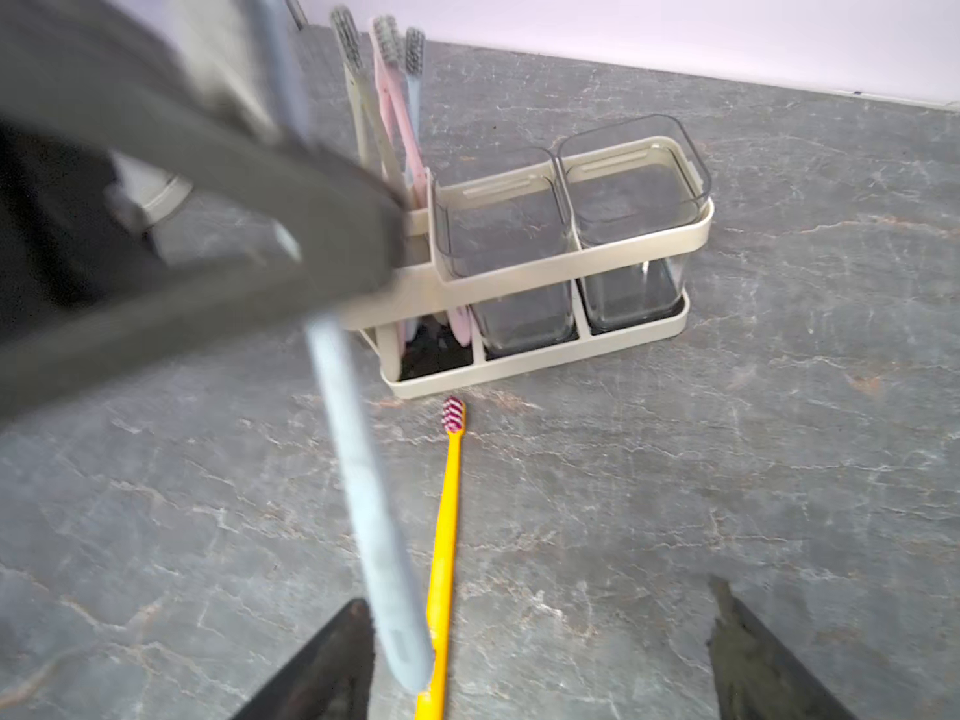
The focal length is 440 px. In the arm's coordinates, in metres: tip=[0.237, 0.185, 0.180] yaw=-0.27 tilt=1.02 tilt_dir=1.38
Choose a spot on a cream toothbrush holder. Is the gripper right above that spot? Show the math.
Cream toothbrush holder: pixel (560, 269)
Going straight down, the gripper lands at: (583, 653)
Gap right in the image: about 0.001 m
Gap up in the image: about 0.173 m
Image right, in the arm's axes = (cos(yaw), sin(yaw)) = (cos(-0.27), sin(-0.27)) = (0.964, -0.267)
Image up, in the arm's axes = (-sin(yaw), cos(yaw)) = (0.267, 0.964)
Move = gap right * image right + gap up * image up = 0.001 * (0.964, -0.267) + 0.173 * (0.267, 0.964) = (0.047, 0.167) m
Target = tip + move = (0.237, 0.185) + (0.047, 0.167) = (0.284, 0.352) m
Distance to move = sqrt(0.047^2 + 0.167^2) = 0.173 m
Lined up (within 0.02 m)? 0.173 >= 0.02, so no
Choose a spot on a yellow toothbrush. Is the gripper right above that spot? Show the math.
Yellow toothbrush: pixel (446, 540)
Going straight down, the gripper lands at: (583, 653)
Gap right in the image: about -0.079 m
Gap up in the image: about 0.055 m
Image right, in the arm's axes = (cos(yaw), sin(yaw)) = (cos(-0.27), sin(-0.27)) = (0.964, -0.267)
Image up, in the arm's axes = (-sin(yaw), cos(yaw)) = (0.267, 0.964)
Move = gap right * image right + gap up * image up = -0.079 * (0.964, -0.267) + 0.055 * (0.267, 0.964) = (-0.061, 0.074) m
Target = tip + move = (0.237, 0.185) + (-0.061, 0.074) = (0.176, 0.259) m
Distance to move = sqrt((-0.061)^2 + 0.074^2) = 0.096 m
Lined up (within 0.02 m)? 0.096 >= 0.02, so no
